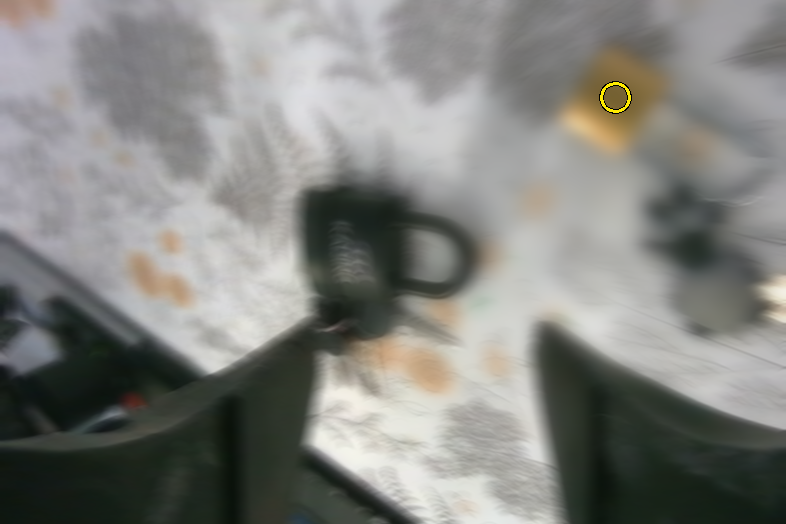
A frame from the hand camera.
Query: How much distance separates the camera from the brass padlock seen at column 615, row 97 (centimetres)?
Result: 17.5 cm.
